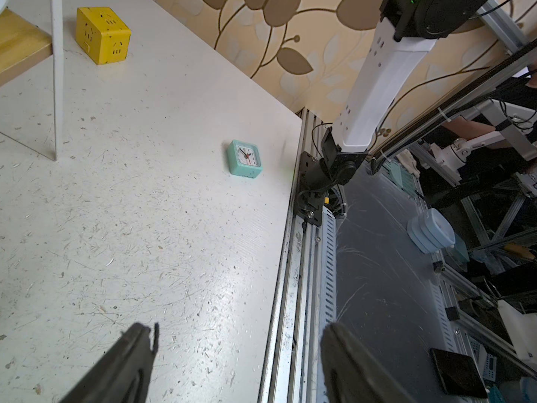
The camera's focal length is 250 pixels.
Straight-line distance, the mint-green square alarm clock seen at 243,153 to the yellow cube seen at 103,31: 29.4 cm.
The mint-green square alarm clock seen at 243,153 is approximately 6.8 cm in width.
The width of the yellow cube seen at 103,31 is 9.0 cm.
The mint-green square alarm clock seen at 243,153 lies at roughly 48.2 cm from the camera.
